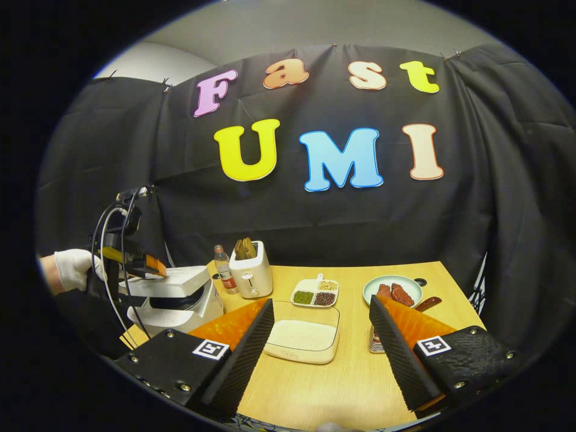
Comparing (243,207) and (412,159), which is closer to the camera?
(412,159)

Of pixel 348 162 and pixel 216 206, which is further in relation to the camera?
pixel 216 206

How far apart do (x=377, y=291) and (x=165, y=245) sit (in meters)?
1.191

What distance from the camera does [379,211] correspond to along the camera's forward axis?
75.2cm

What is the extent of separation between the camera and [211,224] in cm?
94.7

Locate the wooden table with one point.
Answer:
(330, 384)

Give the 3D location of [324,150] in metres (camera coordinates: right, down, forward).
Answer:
(0.146, -0.313, 0.758)

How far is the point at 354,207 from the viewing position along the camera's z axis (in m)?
0.778

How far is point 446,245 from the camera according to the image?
65.9cm

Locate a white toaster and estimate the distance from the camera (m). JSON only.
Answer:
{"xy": [252, 273], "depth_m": 0.584}

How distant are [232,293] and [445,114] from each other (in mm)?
1282

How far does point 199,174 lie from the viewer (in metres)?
0.894

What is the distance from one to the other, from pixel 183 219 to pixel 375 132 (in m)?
1.069

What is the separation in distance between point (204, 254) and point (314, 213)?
66.1 cm

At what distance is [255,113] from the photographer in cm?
77.7

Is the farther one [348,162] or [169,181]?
[169,181]

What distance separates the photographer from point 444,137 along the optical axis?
1.923ft

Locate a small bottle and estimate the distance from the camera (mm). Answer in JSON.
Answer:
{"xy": [225, 276], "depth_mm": 625}

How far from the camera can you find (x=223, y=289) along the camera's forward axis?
0.693 metres

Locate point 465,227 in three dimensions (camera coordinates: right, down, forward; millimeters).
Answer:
(777, 53, 588)
